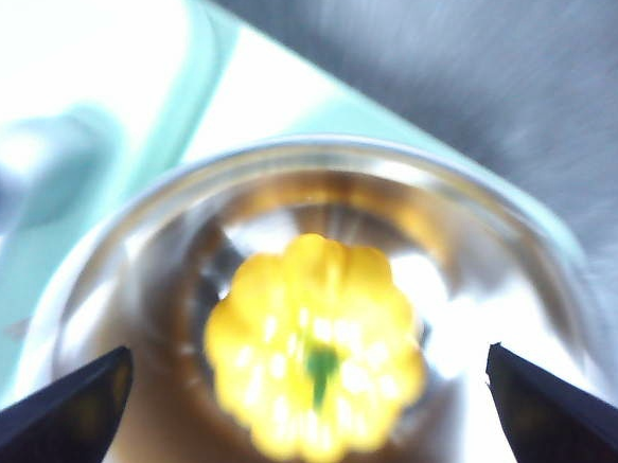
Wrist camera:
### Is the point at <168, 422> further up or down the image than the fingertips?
down

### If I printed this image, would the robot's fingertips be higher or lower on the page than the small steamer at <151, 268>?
lower

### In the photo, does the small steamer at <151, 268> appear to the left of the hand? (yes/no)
yes

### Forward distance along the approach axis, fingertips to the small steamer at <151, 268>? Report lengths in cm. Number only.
6

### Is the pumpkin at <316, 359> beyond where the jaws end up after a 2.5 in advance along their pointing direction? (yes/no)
no

